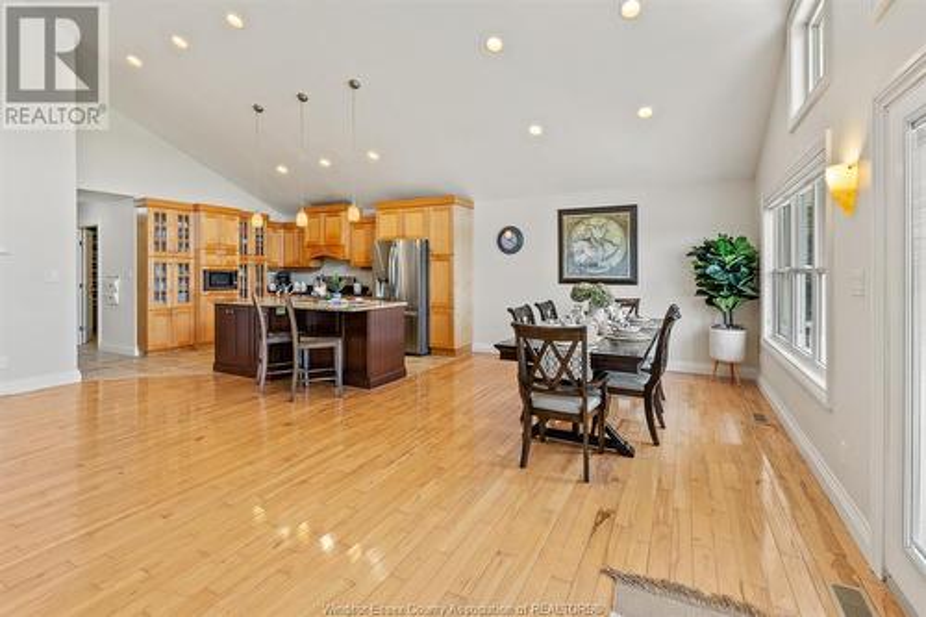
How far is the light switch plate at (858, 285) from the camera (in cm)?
233.9
